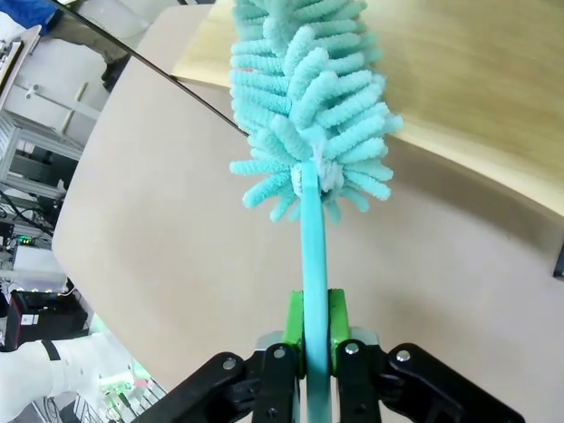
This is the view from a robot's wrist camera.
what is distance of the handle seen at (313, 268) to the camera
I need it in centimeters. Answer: approx. 13.0 cm
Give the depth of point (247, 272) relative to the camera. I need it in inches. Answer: approx. 14.6 in
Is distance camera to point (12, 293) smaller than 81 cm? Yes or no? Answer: no
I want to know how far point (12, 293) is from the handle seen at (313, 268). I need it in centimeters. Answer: approx. 198.2 cm
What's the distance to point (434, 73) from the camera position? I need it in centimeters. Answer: approx. 17.0 cm
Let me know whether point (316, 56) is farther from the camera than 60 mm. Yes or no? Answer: yes
